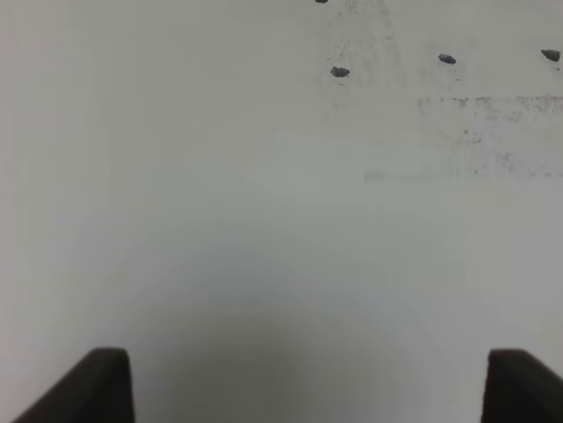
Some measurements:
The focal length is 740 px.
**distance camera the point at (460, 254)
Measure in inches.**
Around 15.3 inches.

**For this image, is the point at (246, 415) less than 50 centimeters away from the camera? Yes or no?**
yes

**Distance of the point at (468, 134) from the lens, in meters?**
It's about 0.432 meters away.

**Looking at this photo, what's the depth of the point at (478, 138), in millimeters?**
Maybe 431 millimeters.

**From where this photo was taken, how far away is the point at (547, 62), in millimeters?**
It's about 471 millimeters away.

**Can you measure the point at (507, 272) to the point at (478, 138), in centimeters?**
Straight line: 8.9 centimeters.

